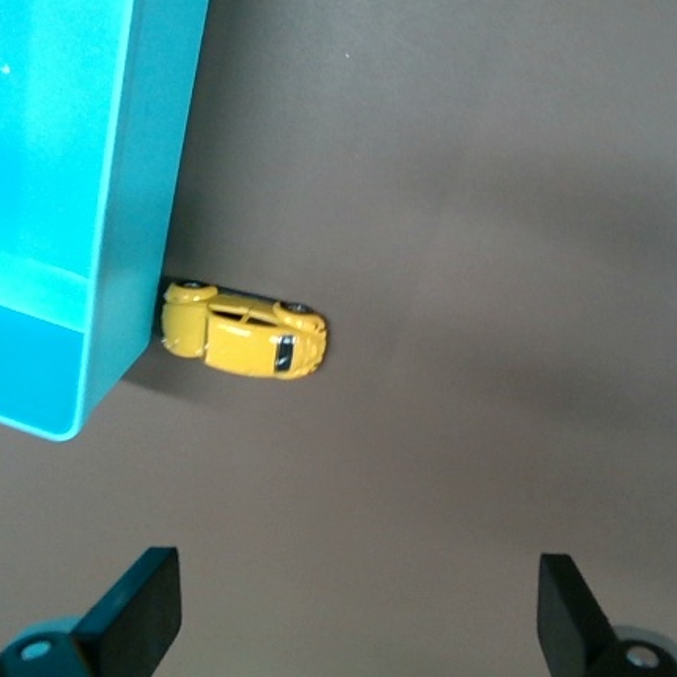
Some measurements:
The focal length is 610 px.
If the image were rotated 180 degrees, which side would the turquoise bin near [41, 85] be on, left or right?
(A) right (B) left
A
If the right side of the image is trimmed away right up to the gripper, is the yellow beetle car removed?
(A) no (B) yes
A
